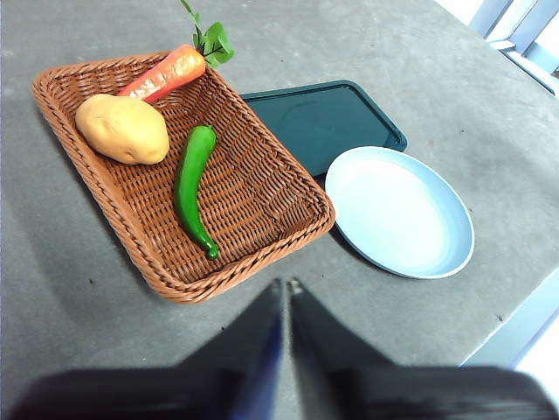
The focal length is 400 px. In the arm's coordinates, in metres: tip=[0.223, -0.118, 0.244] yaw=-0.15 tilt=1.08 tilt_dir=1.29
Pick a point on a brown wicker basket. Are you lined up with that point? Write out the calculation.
Brown wicker basket: at (262, 223)
Where the gripper would land, going straight down: below the image
Offset right in the image: about 0.028 m
Offset up in the image: about 0.201 m
Image right, in the arm's axes = (cos(yaw), sin(yaw)) = (cos(-0.15), sin(-0.15)) = (0.989, -0.149)
Image up, in the arm's axes = (-sin(yaw), cos(yaw)) = (0.149, 0.989)
Move = offset right * image right + offset up * image up = 0.028 * (0.989, -0.149) + 0.201 * (0.149, 0.989) = (0.058, 0.195) m
Goal = tip + move = (0.223, -0.118) + (0.058, 0.195) = (0.281, 0.077) m
Length of the move = sqrt(0.058^2 + 0.195^2) = 0.203 m
Lined up (within 0.02 m)? 0.203 >= 0.02, so no
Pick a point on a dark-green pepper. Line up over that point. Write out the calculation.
Dark-green pepper: at (189, 186)
Where the gripper would land, going straight down: below the image
Offset right in the image: about -0.053 m
Offset up in the image: about 0.214 m
Image right, in the arm's axes = (cos(yaw), sin(yaw)) = (cos(-0.15), sin(-0.15)) = (0.989, -0.149)
Image up, in the arm's axes = (-sin(yaw), cos(yaw)) = (0.149, 0.989)
Move = offset right * image right + offset up * image up = -0.053 * (0.989, -0.149) + 0.214 * (0.149, 0.989) = (-0.021, 0.220) m
Goal = tip + move = (0.223, -0.118) + (-0.021, 0.220) = (0.202, 0.102) m
Length of the move = sqrt((-0.021)^2 + 0.220^2) = 0.221 m
Lined up to begin with (within 0.02 m)? 0.221 >= 0.02, so no
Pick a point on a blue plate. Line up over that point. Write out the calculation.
Blue plate: at (397, 210)
Where the gripper would land, going straight down: below the image
Offset right in the image: about 0.210 m
Offset up in the image: about 0.272 m
Image right, in the arm's axes = (cos(yaw), sin(yaw)) = (cos(-0.15), sin(-0.15)) = (0.989, -0.149)
Image up, in the arm's axes = (-sin(yaw), cos(yaw)) = (0.149, 0.989)
Move = offset right * image right + offset up * image up = 0.210 * (0.989, -0.149) + 0.272 * (0.149, 0.989) = (0.248, 0.238) m
Goal = tip + move = (0.223, -0.118) + (0.248, 0.238) = (0.471, 0.120) m
Length of the move = sqrt(0.248^2 + 0.238^2) = 0.344 m
Lined up to begin with (within 0.02 m)? 0.344 >= 0.02, so no
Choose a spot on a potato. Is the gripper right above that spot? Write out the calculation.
Potato: at (122, 129)
Where the gripper would land, going straight down: below the image
Offset right in the image: about -0.121 m
Offset up in the image: about 0.237 m
Image right, in the arm's axes = (cos(yaw), sin(yaw)) = (cos(-0.15), sin(-0.15)) = (0.989, -0.149)
Image up, in the arm's axes = (-sin(yaw), cos(yaw)) = (0.149, 0.989)
Move = offset right * image right + offset up * image up = -0.121 * (0.989, -0.149) + 0.237 * (0.149, 0.989) = (-0.084, 0.252) m
Goal = tip + move = (0.223, -0.118) + (-0.084, 0.252) = (0.139, 0.134) m
Length of the move = sqrt((-0.084)^2 + 0.252^2) = 0.266 m
Lined up (within 0.02 m)? 0.266 >= 0.02, so no
